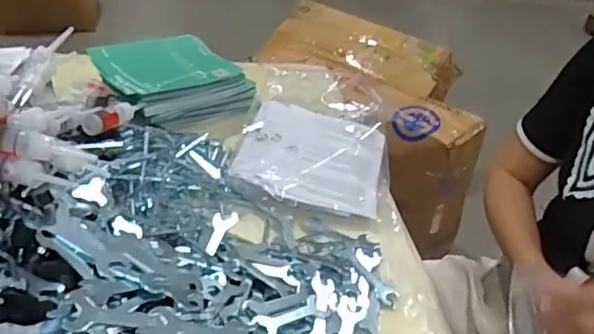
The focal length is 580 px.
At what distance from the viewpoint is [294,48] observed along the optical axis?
184.8 cm

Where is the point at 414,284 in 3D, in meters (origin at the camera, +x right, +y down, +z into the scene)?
(0.131, 0.131, 0.644)

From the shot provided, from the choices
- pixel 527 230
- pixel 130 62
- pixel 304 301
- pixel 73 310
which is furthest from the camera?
pixel 130 62

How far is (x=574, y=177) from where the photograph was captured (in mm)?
661

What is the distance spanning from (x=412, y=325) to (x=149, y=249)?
273 mm

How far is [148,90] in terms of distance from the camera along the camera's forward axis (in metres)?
0.779

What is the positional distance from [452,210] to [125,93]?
1.070m

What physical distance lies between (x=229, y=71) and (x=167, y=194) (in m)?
0.244

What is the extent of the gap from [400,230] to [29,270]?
41.7cm

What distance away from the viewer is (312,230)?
686 mm

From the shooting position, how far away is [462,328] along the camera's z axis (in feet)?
2.769

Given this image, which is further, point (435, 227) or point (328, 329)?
point (435, 227)

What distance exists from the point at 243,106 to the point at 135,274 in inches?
16.23

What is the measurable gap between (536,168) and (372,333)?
1.194 feet

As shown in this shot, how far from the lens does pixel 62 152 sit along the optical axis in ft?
1.807

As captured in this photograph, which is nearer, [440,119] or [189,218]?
[189,218]

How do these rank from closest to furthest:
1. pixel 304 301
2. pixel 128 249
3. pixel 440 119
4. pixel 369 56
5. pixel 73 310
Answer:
1. pixel 73 310
2. pixel 128 249
3. pixel 304 301
4. pixel 440 119
5. pixel 369 56

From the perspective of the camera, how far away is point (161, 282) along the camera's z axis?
502 mm

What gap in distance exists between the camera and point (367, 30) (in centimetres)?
209.0

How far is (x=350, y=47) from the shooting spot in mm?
2018

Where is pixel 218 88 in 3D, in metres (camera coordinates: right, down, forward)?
(-0.116, -0.116, 0.852)

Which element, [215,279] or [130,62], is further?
[130,62]

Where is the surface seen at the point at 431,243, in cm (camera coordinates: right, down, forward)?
(36.9, 20.9, 158.7)
